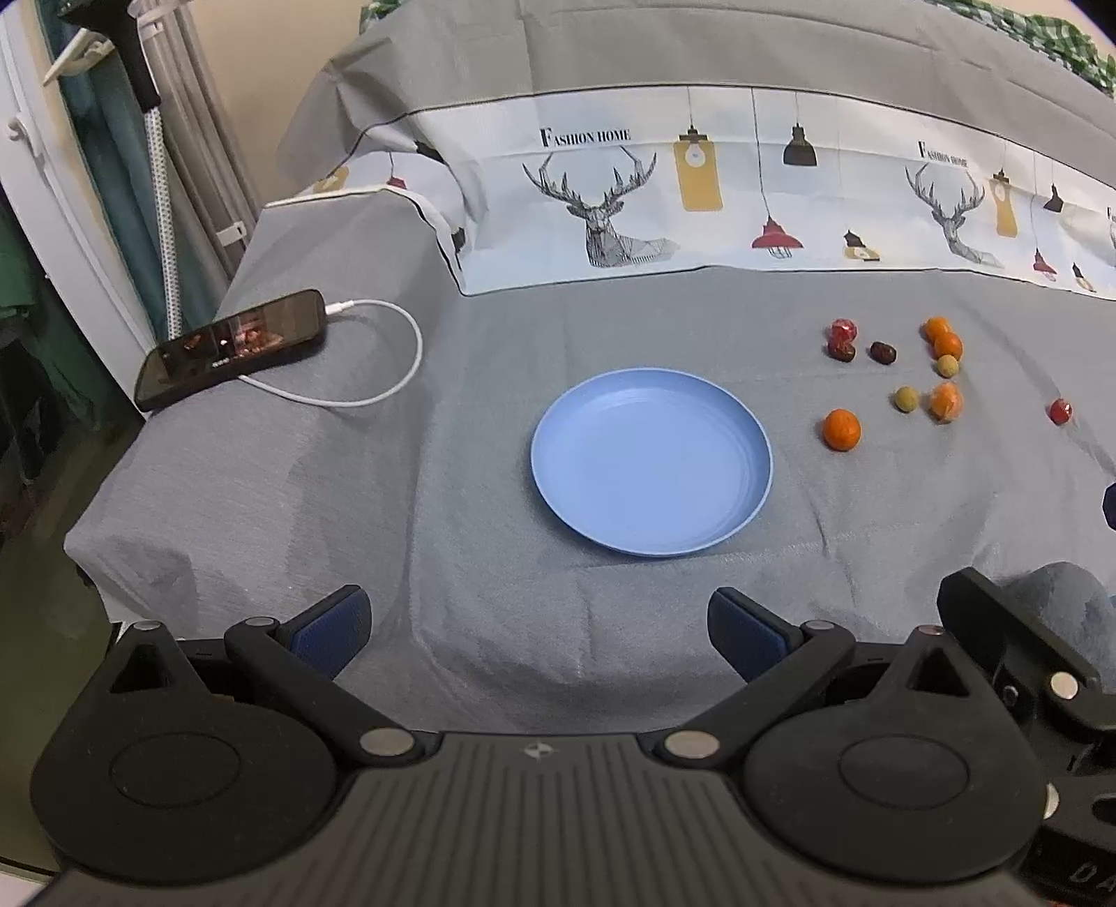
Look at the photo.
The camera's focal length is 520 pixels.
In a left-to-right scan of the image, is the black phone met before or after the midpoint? before
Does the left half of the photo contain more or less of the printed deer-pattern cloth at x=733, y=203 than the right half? less
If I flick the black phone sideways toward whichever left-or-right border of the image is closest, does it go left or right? left
